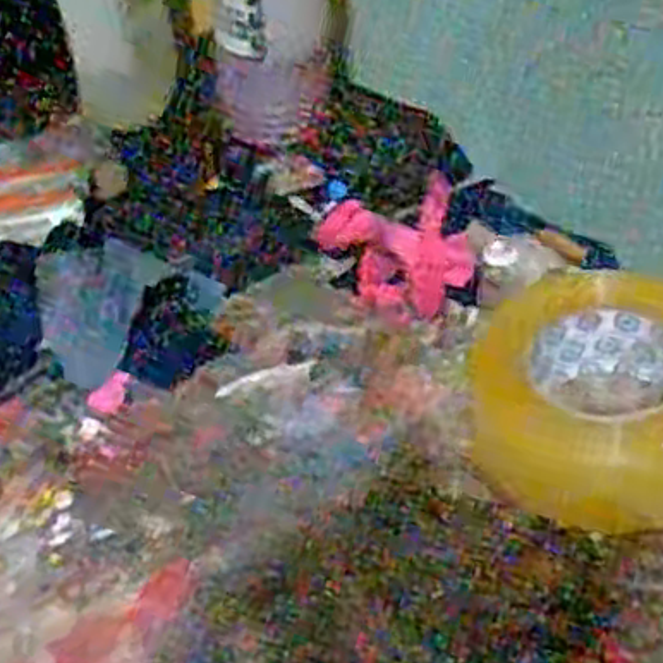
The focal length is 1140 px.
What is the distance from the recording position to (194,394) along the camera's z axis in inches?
25.59

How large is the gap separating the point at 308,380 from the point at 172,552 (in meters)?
0.13

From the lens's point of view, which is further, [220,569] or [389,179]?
[389,179]

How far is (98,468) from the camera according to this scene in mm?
622

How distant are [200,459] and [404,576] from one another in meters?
0.13

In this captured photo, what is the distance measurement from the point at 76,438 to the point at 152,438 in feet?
0.14

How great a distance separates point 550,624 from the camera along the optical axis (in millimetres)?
534

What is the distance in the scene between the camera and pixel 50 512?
603 millimetres

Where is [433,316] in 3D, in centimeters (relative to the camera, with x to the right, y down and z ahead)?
(6.1, -0.9, 68.1)

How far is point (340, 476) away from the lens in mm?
605

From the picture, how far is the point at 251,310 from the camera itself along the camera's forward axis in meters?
0.69

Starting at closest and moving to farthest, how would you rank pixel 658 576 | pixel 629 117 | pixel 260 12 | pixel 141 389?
pixel 658 576, pixel 141 389, pixel 260 12, pixel 629 117

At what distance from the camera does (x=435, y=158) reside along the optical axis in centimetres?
77.9

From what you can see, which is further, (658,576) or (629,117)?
(629,117)

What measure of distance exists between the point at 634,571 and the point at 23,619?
11.43 inches

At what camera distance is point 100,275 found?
0.68 metres

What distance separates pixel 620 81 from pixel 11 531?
2.210 ft

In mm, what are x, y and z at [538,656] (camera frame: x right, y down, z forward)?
(93, 146, 523)

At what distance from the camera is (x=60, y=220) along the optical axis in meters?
0.69

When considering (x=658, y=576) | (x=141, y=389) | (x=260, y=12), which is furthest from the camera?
(x=260, y=12)

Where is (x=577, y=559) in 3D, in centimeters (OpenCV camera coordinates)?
(11.8, 10.9, 55.4)

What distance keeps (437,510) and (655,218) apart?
53.9 cm

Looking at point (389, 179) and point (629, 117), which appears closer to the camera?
point (389, 179)
